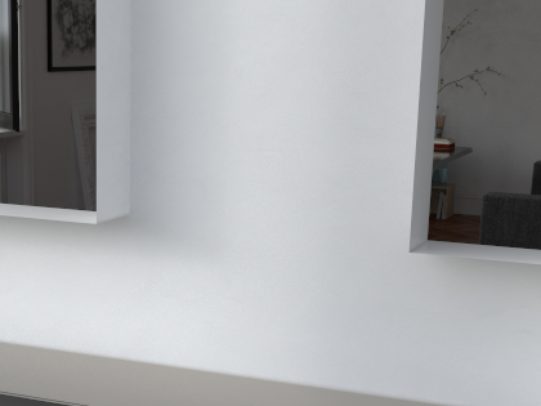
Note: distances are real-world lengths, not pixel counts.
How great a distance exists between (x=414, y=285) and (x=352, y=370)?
439 millimetres

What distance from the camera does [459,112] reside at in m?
11.3

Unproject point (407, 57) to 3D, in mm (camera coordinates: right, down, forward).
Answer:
(507, -537, 4391)

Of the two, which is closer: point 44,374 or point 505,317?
point 505,317

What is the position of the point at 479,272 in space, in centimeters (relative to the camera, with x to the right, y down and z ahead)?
(79, 27, 439)

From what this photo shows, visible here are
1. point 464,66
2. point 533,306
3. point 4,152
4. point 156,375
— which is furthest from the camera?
point 464,66

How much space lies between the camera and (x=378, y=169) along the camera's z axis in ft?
14.7

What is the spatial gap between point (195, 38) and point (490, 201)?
3.56 m

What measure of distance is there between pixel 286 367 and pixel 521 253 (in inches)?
42.9

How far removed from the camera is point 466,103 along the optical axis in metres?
11.2

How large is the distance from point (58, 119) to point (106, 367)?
15.5ft

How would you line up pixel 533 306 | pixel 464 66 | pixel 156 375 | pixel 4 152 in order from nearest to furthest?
1. pixel 533 306
2. pixel 156 375
3. pixel 4 152
4. pixel 464 66

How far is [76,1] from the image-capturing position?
954cm

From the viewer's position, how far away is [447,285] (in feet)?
14.6

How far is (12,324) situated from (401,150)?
1.97 metres

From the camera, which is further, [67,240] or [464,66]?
[464,66]

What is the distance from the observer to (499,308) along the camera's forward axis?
438 cm

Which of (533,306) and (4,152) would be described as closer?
(533,306)

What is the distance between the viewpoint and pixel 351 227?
454 centimetres

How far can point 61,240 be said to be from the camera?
16.4 ft

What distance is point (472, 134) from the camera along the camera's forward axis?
36.9 feet

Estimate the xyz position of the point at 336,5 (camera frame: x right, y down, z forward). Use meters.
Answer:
(0.25, -0.74, 4.46)

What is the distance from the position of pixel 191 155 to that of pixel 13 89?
386 cm
